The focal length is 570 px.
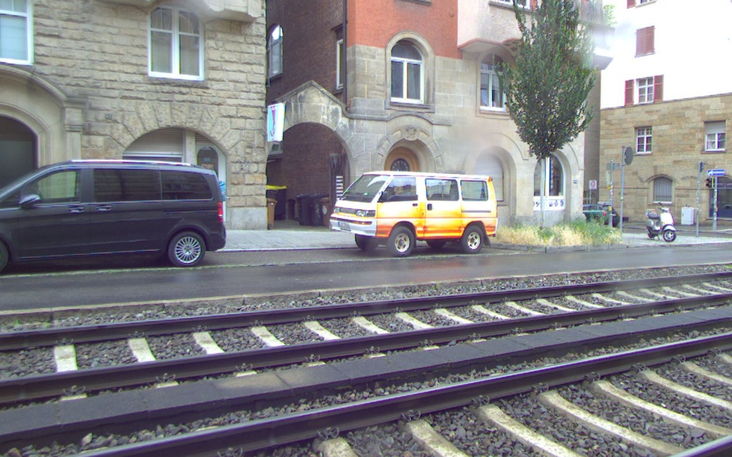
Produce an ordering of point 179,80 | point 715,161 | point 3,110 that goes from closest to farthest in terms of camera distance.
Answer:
point 3,110 → point 179,80 → point 715,161

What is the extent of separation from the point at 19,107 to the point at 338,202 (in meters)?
7.77

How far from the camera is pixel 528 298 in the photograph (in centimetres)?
864

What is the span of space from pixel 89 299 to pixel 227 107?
7289 millimetres

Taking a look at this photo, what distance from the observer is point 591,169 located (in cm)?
4565

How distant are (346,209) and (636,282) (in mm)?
6287

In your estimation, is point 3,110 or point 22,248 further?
point 3,110

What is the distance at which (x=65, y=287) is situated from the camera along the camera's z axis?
8.95 meters

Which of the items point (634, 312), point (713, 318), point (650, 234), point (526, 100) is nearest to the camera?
point (713, 318)

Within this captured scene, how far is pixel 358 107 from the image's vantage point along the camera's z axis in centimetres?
1781

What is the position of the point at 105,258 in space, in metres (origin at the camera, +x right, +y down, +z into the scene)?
(-5.01, 0.55, 10.94)

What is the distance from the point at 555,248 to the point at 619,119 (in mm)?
27972

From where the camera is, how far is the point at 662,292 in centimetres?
971

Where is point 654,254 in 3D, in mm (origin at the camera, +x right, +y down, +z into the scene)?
(7199, 632, 14161)

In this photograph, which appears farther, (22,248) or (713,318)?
(22,248)

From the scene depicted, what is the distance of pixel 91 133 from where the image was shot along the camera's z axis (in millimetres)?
13969

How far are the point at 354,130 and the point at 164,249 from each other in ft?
28.3

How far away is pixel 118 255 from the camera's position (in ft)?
37.2

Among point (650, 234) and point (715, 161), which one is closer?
point (650, 234)

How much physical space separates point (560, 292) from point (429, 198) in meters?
5.12

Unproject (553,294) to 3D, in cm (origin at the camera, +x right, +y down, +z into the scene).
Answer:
(297, 99, 901)

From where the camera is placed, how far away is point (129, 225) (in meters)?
10.1

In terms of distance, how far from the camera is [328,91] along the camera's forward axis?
17.1 meters
